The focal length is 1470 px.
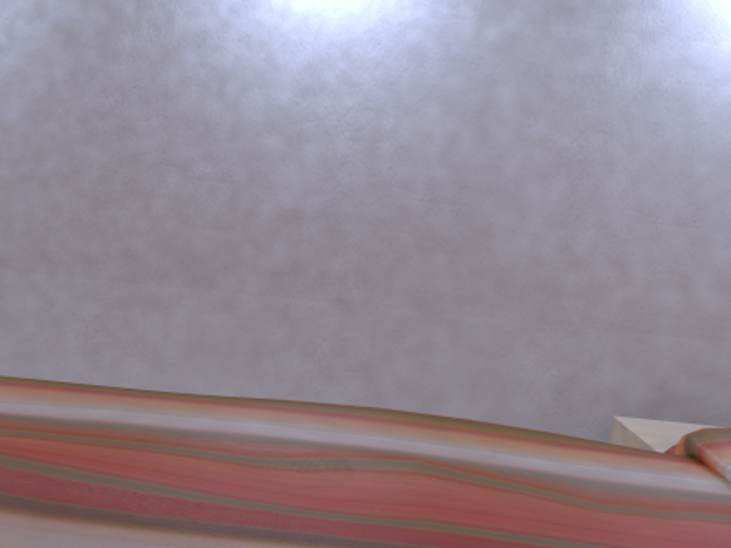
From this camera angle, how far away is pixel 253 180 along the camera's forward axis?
317 cm

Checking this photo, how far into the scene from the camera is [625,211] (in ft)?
10.6

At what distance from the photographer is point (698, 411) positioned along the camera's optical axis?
3289 mm

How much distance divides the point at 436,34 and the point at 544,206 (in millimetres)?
437

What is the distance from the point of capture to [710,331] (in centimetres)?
327

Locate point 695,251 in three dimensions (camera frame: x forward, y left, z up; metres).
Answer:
(3.25, -0.70, 0.05)

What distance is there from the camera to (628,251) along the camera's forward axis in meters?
3.24

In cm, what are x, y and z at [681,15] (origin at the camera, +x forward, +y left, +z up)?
(320, -67, 55)

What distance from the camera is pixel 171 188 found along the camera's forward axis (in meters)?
3.16

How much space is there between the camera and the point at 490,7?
10.4ft

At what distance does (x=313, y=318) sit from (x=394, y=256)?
22cm

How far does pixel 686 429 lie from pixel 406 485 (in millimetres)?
1615

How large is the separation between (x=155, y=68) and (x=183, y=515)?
196 cm

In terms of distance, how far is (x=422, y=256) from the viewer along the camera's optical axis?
321 cm

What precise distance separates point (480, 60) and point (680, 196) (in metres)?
0.52

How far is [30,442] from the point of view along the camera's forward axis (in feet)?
4.92

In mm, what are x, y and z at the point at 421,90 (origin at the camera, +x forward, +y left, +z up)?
(3177, -117, 393)

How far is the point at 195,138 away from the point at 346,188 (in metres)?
0.34
